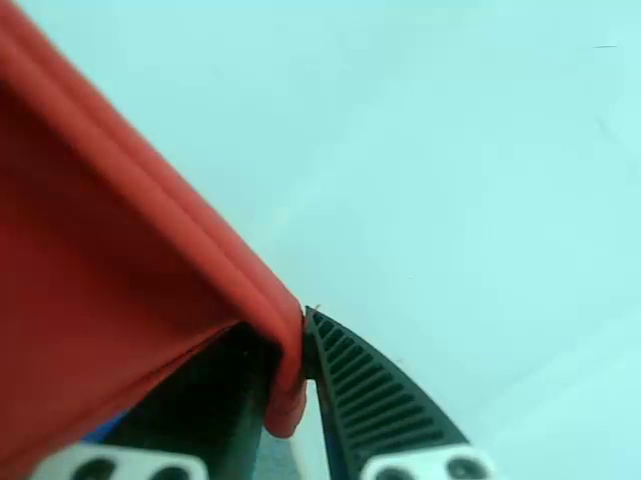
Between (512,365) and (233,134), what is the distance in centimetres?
45.4

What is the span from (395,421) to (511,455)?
1.785 ft

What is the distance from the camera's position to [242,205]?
2.333ft

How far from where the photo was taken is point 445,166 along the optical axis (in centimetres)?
58.9

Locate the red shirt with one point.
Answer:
(110, 300)

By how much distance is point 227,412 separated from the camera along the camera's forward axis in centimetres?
9.1

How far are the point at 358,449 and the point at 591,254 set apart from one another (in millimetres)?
509

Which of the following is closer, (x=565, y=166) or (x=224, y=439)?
(x=224, y=439)

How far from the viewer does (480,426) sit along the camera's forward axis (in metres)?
0.552

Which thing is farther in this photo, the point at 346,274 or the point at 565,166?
the point at 346,274

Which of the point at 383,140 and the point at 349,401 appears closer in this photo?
the point at 349,401

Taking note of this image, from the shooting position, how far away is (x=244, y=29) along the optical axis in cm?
50.4

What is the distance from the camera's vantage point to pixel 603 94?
0.489 meters

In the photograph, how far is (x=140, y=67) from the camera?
0.491 meters

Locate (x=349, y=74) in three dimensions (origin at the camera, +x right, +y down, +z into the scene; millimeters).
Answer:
(25, -219, 597)

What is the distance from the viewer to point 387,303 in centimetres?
61.8

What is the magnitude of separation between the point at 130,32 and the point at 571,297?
0.554 metres

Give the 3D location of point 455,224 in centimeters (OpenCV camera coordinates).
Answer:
(16.1, -2.1, 58.3)
